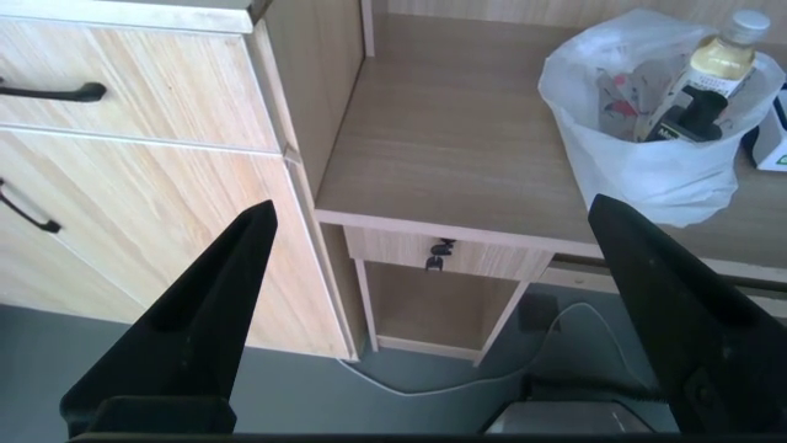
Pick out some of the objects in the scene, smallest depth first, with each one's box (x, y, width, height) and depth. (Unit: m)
1. white plastic bag: [539, 10, 246, 218]; 0.445 m
2. black bottle: [646, 86, 82, 57]; 0.447 m
3. clear plastic bottle: [637, 10, 133, 132]; 0.463 m
4. light wooden cabinet: [0, 130, 344, 224]; 0.566 m
5. light wooden cabinet: [0, 206, 144, 116]; 0.837 m

